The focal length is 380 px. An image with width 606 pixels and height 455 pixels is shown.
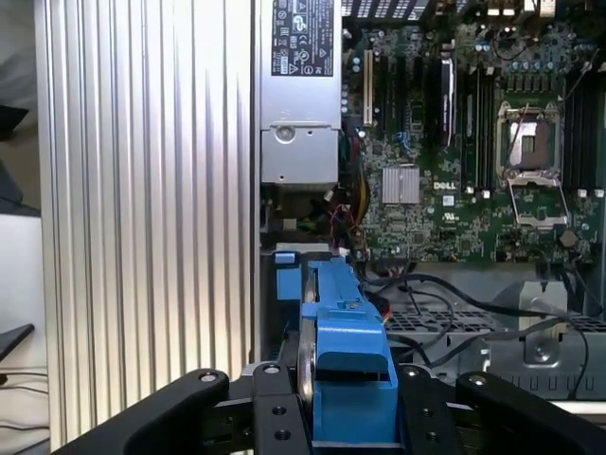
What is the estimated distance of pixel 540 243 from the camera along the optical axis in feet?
1.517

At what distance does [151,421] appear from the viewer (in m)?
0.085

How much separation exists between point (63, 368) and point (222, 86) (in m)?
0.428

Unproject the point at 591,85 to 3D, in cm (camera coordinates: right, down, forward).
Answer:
(35.0, -17.8, 44.9)

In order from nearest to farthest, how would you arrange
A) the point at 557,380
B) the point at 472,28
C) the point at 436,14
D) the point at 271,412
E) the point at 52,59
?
1. the point at 271,412
2. the point at 557,380
3. the point at 436,14
4. the point at 472,28
5. the point at 52,59

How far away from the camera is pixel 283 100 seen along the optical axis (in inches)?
12.11

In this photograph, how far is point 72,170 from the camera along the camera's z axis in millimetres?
488

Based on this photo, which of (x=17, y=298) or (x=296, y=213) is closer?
(x=296, y=213)

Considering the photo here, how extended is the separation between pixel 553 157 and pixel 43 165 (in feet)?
2.130

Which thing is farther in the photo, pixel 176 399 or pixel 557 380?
pixel 557 380

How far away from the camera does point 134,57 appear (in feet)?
1.554

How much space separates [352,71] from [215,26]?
18.6cm

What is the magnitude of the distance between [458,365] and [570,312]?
20.2 cm

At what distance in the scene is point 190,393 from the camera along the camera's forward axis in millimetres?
96

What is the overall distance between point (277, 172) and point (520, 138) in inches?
12.79

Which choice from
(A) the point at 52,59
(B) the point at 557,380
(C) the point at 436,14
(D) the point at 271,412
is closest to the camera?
(D) the point at 271,412

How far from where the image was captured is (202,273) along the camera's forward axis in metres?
0.490

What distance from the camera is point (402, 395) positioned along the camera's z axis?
95mm

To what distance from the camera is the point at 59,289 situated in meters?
0.496

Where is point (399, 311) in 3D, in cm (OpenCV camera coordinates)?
(12.0, 9.8, 46.7)

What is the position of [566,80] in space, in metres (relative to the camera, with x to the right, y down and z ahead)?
(0.321, -0.185, 0.450)

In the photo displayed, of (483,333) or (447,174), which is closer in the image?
(483,333)

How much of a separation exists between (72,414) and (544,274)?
2.119ft
